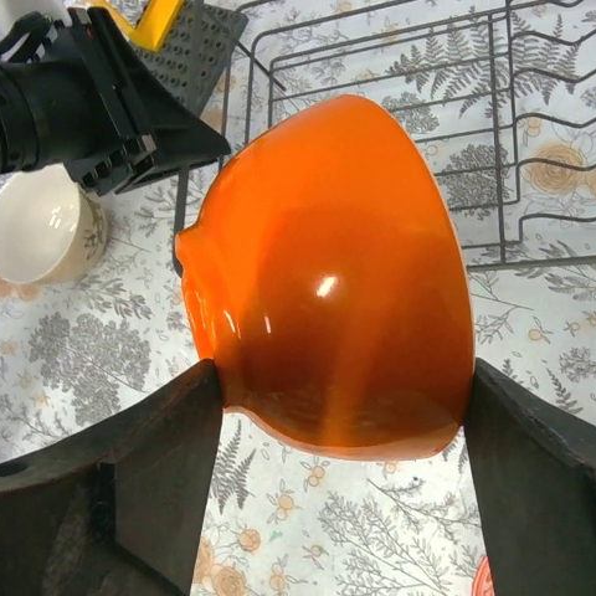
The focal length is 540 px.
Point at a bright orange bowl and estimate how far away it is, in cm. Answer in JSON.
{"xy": [319, 251], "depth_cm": 12.0}
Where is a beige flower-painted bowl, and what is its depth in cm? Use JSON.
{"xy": [45, 222], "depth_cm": 53.8}
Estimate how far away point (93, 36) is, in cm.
30.9
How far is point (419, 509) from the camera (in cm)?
39.3
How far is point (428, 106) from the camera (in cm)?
44.9
